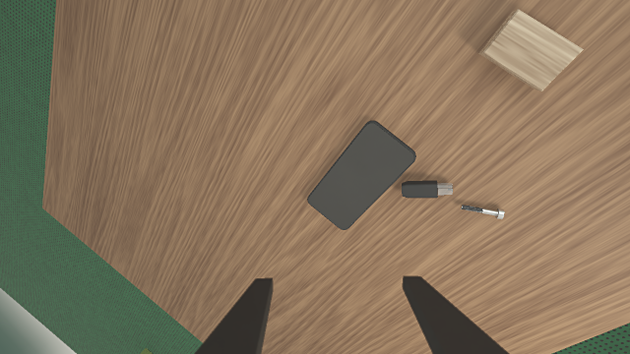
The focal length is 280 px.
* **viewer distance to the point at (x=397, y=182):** 34cm.
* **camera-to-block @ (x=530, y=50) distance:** 24cm.
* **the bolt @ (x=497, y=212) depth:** 31cm.
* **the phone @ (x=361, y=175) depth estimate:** 35cm.
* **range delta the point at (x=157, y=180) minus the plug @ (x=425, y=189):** 17cm.
